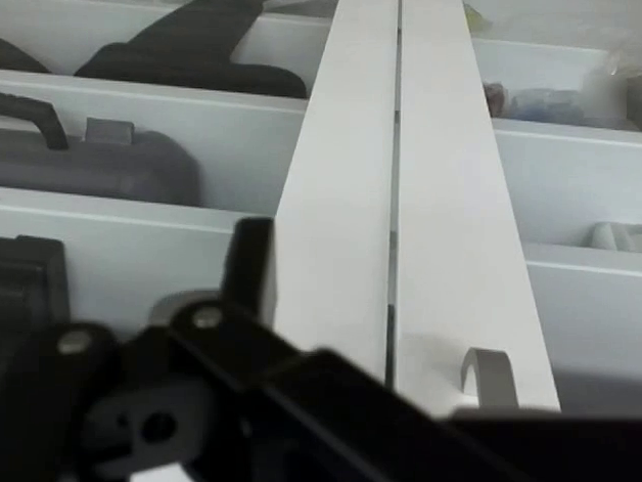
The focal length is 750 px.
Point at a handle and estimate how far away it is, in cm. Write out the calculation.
Location: (485, 368)
Endpoints: (461, 377), (512, 377)
Apparent size = 512 - 461 = 51 px
Actual size ≈ 2.0 cm
Depth = focal length × actual size / apparent size = 750 × 2.0 / 51 = 29.4 cm
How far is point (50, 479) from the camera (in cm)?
8.2
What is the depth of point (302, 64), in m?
0.934
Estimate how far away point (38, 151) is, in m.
0.637
